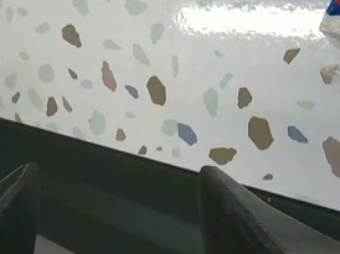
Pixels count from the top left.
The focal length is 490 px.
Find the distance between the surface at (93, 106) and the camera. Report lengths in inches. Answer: 14
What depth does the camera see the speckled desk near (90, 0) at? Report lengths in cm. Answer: 31
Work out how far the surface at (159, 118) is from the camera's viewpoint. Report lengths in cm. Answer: 31
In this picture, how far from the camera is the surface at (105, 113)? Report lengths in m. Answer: 0.34
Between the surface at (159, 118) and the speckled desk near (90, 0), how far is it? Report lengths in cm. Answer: 9
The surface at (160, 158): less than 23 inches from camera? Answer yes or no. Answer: yes
